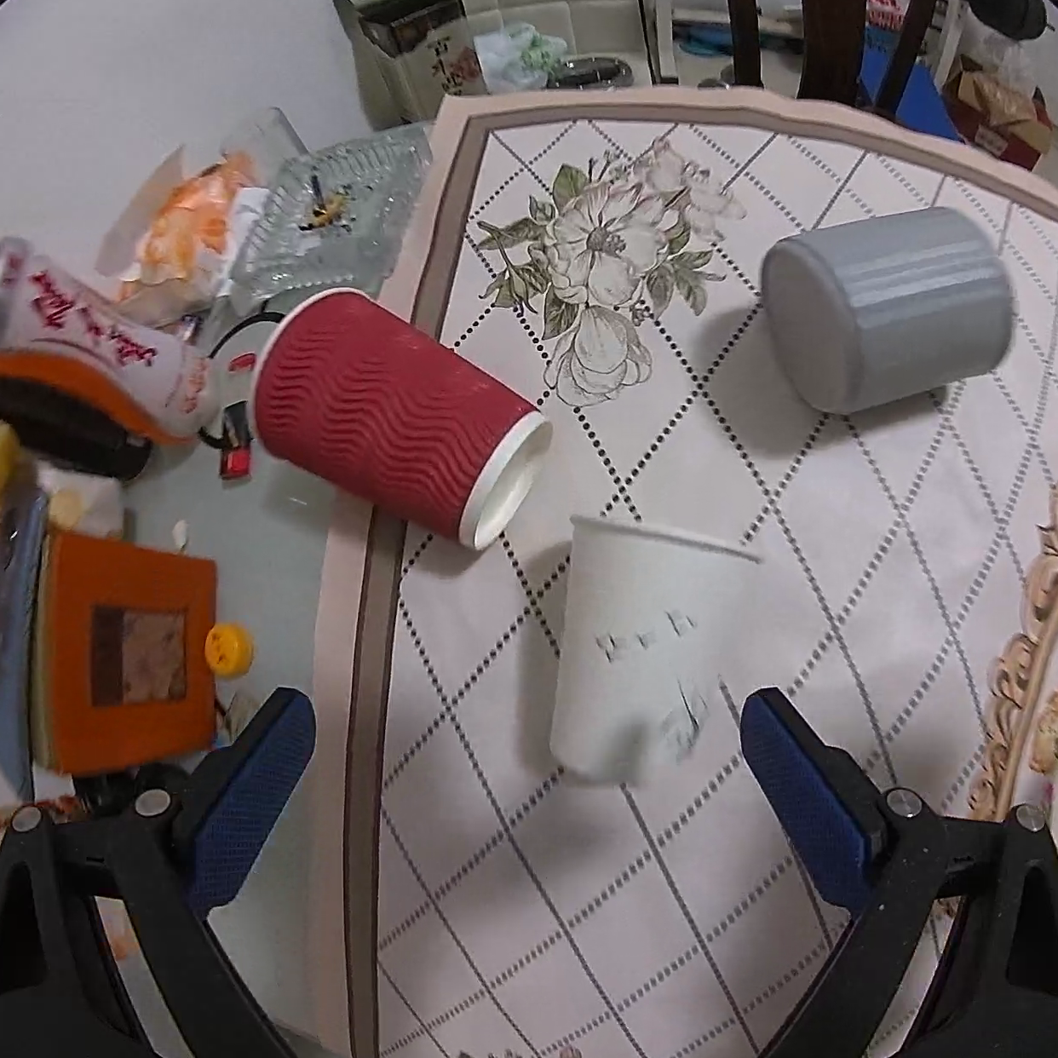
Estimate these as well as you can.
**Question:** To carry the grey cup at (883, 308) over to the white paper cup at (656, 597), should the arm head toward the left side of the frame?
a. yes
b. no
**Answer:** a. yes

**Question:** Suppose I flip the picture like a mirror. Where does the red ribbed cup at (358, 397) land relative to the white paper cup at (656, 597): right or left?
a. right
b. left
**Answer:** a. right

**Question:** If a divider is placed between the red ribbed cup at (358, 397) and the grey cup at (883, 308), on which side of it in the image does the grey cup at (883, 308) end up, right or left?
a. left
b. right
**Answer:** b. right

